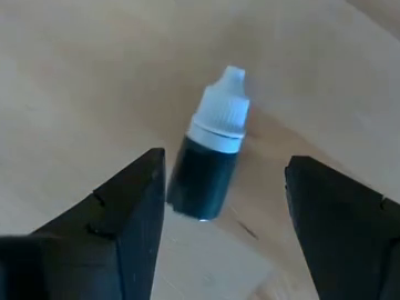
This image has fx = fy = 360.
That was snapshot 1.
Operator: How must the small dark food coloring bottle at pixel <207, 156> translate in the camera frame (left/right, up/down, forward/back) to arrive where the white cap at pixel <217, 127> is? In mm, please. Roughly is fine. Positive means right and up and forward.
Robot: (3, 9, 0)
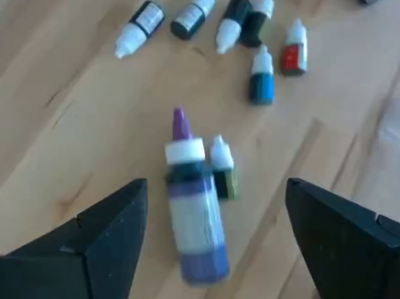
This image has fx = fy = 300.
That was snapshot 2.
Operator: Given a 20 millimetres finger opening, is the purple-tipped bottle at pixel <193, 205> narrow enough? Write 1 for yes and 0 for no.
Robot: 0
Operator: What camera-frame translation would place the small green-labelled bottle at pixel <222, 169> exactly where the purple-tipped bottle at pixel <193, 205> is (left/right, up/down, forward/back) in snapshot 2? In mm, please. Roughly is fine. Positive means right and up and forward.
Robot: (-22, -21, -29)
